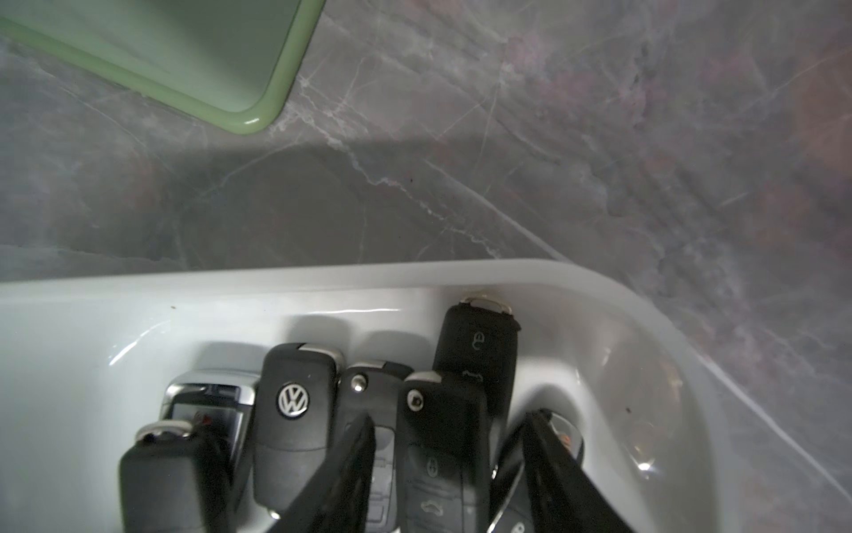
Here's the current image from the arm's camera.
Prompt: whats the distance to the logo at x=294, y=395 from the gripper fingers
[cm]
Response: 6.6cm

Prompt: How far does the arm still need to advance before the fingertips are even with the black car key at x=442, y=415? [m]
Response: 0.011m

